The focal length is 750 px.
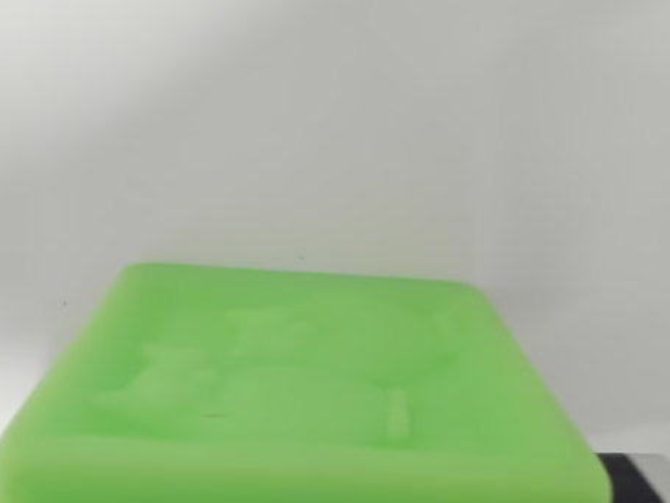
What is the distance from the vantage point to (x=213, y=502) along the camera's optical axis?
0.071 meters

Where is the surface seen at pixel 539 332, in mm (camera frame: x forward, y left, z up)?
(119, -32, -13)

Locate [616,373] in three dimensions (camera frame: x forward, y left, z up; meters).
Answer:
(0.121, -0.045, -0.019)

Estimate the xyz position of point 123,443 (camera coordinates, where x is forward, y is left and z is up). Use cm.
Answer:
(7.2, 2.1, -1.9)

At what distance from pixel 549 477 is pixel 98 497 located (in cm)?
4.4

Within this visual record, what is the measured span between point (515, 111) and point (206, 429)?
0.211 ft

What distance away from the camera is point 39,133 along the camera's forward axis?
10.8cm

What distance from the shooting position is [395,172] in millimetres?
111

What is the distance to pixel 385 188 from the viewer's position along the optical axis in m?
0.112

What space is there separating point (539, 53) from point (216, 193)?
1.97 inches

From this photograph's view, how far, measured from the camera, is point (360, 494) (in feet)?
0.235

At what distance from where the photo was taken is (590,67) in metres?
0.108

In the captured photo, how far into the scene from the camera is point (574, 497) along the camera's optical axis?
2.89 inches

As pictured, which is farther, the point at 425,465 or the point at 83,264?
the point at 83,264

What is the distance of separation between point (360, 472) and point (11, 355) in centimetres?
7.0

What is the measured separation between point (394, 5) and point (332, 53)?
0.035 feet

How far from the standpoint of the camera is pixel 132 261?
0.114 meters

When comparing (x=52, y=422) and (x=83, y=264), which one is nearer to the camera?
(x=52, y=422)

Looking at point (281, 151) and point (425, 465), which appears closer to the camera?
point (425, 465)

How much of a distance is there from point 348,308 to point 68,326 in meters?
0.046

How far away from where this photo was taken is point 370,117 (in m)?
0.109
